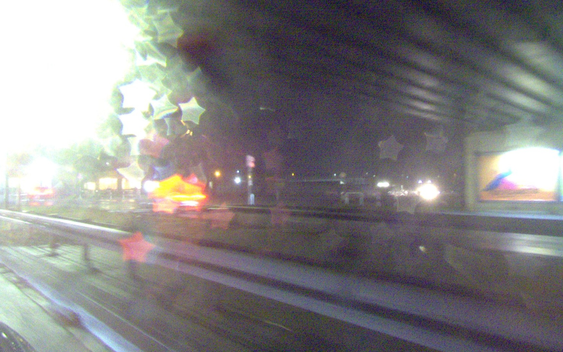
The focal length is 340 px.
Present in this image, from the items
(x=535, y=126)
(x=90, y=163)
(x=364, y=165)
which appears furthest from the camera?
(x=90, y=163)

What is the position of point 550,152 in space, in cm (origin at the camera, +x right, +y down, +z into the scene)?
(1414, -121, 1749)

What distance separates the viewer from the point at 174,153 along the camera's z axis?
164 feet

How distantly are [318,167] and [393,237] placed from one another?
19894 mm

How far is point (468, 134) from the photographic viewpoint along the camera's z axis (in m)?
20.4

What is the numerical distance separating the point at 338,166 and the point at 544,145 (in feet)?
49.6

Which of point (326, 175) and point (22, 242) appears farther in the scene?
point (326, 175)

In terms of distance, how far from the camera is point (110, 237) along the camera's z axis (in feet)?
31.7

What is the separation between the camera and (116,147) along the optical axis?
52.3 metres

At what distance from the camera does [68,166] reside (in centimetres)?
6937

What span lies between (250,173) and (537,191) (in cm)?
1688

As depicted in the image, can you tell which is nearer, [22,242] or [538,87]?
[22,242]

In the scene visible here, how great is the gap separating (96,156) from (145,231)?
161 ft

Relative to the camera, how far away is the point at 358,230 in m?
12.7

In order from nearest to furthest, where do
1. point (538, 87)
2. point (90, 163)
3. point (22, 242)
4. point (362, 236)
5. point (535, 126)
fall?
point (22, 242), point (362, 236), point (538, 87), point (535, 126), point (90, 163)

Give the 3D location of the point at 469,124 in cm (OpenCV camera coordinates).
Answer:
(1062, -285, 1901)

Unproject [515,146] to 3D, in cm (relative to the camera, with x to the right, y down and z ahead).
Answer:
(1310, -163, 1868)

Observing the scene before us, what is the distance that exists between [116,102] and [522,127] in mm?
21958

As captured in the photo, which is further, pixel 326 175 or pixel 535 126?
pixel 326 175

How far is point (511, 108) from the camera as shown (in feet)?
49.9

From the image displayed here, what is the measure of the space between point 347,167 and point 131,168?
116 ft

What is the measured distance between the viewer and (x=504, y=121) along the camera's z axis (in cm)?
1926

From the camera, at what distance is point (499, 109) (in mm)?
15174
